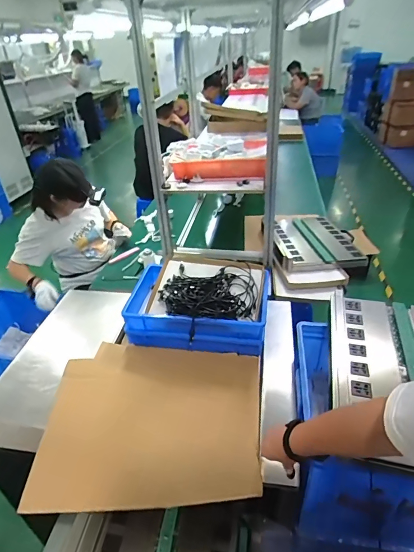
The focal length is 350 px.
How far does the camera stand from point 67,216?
165.7 cm

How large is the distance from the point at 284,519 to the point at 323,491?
0.152 m

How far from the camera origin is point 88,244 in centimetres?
175.7

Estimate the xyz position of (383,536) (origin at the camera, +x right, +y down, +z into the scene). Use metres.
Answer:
(0.419, 0.618, 0.837)

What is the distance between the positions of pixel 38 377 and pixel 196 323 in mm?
485

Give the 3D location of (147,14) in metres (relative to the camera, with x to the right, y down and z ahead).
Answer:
(-0.307, -1.355, 1.828)

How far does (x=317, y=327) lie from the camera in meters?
1.018

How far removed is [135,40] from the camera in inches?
42.51

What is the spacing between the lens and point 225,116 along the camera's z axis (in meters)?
2.037

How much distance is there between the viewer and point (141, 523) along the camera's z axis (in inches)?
34.01

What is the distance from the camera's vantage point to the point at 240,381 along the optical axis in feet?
3.166

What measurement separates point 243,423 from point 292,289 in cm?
62.1

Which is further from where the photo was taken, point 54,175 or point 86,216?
point 86,216

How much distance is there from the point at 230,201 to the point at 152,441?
61.61 inches

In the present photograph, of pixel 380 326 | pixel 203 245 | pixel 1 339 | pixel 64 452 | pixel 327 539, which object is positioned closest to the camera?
pixel 64 452

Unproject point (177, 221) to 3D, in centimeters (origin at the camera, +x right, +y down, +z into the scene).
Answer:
(-17.5, -32.2, 209.3)

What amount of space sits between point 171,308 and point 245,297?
0.781 ft

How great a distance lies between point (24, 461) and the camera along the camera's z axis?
98.9cm

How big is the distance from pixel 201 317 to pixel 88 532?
580 mm

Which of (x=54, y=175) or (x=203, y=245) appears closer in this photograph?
(x=54, y=175)

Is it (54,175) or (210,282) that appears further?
(54,175)

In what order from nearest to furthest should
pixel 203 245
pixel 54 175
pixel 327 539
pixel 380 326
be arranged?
1. pixel 327 539
2. pixel 380 326
3. pixel 54 175
4. pixel 203 245

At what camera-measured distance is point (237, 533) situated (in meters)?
0.830
